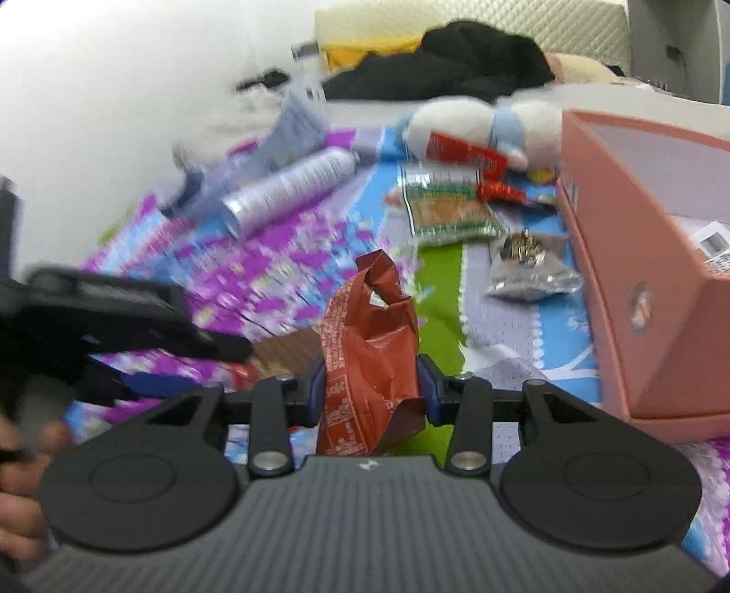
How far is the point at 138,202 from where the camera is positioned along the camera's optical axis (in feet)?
2.07

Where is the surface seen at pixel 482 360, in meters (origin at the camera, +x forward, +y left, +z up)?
(0.211, -0.074, -0.051)

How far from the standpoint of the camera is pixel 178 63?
117.2cm

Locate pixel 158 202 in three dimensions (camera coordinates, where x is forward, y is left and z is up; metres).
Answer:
(0.399, 0.296, 0.112)

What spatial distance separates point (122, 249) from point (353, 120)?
1.597ft

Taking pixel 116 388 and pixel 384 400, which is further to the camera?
pixel 116 388

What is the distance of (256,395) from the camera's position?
0.08m

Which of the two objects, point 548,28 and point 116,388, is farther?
point 548,28

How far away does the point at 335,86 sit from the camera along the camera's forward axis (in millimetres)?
737

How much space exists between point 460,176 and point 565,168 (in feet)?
0.46

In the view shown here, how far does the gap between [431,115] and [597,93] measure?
0.60m

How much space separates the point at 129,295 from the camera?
0.12 meters

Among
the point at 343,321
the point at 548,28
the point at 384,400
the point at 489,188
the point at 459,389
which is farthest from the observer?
the point at 548,28

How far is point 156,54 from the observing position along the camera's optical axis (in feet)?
3.39

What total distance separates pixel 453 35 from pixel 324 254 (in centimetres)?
79.4

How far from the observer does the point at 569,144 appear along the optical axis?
0.28 meters

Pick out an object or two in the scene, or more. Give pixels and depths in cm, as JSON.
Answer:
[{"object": "crumpled red-brown snack bag", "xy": [370, 361], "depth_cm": 13.2}, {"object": "pink box", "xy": [639, 292], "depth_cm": 13.2}, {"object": "plush toy", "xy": [484, 126], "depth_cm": 38.7}]

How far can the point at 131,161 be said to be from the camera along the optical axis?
105.5 centimetres
